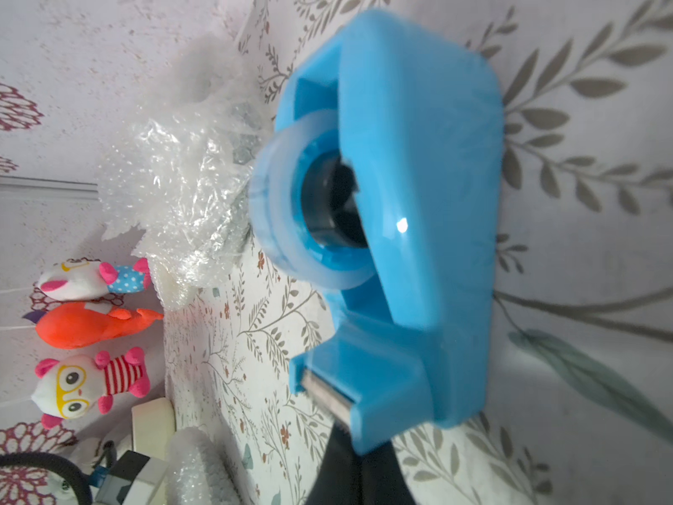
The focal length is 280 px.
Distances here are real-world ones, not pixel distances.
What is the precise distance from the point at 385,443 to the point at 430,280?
0.040m

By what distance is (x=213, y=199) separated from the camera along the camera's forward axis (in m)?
0.185

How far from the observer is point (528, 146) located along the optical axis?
0.069 meters

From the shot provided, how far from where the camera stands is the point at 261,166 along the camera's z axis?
0.070 m

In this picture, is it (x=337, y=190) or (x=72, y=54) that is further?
(x=72, y=54)

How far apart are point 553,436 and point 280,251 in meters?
0.081

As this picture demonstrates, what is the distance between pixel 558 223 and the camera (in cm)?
6.4

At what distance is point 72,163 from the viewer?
0.631 m

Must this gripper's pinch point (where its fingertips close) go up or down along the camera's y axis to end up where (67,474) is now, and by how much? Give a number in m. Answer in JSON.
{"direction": "down", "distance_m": 0.141}

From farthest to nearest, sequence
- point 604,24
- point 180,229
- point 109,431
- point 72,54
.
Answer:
point 109,431, point 72,54, point 180,229, point 604,24

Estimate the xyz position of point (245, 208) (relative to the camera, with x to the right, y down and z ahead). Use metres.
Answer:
(-0.062, -0.029, 0.203)

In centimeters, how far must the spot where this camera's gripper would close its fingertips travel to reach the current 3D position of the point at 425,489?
3.8

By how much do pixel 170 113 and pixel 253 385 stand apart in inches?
7.62

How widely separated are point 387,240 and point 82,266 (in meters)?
0.853

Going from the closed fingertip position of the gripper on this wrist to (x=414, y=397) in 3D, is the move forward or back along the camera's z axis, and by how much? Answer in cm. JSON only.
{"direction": "back", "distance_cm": 2.5}

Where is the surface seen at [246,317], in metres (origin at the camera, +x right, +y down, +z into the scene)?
(-0.077, 0.052, 0.253)

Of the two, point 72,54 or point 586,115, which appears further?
point 72,54

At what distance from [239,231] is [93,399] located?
2.451 ft

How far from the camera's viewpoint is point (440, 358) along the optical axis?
2.71 inches

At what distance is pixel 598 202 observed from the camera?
0.189 feet

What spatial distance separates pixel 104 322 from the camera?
28.28 inches

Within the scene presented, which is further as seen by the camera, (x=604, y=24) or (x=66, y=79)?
(x=66, y=79)

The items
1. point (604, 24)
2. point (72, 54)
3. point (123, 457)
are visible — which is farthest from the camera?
point (72, 54)

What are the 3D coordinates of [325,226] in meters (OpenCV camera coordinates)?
(-0.002, -0.006, 0.070)

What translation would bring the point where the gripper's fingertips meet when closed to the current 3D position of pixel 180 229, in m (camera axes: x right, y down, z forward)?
(-0.120, -0.065, 0.117)

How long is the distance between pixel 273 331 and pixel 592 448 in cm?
17.8

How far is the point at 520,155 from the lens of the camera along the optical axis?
7.0cm
